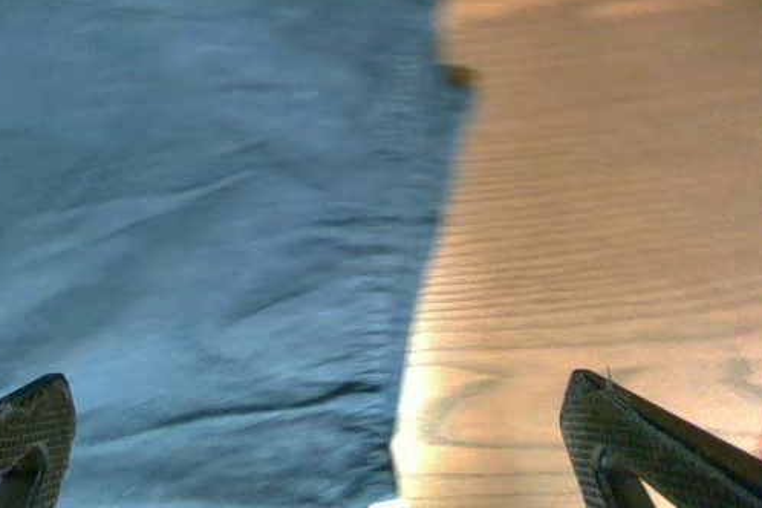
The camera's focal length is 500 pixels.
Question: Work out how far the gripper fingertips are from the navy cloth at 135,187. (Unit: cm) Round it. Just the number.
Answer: 17

